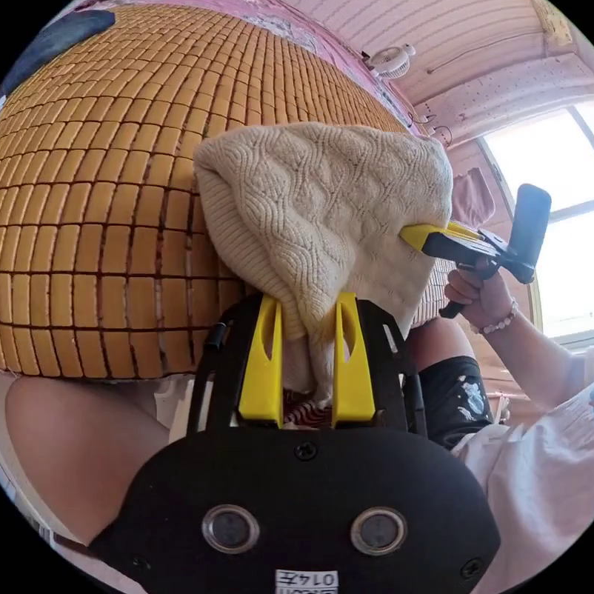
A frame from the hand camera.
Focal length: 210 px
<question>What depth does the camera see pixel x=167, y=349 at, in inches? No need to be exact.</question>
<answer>5 in</answer>
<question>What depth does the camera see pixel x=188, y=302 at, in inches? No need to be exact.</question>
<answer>6 in</answer>
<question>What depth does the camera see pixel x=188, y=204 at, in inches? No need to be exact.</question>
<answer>6 in</answer>
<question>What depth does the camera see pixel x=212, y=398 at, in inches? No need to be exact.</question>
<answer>3 in</answer>
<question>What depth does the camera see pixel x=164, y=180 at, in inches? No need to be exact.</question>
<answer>5 in</answer>
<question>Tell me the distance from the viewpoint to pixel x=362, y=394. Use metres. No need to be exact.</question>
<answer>0.07 m</answer>
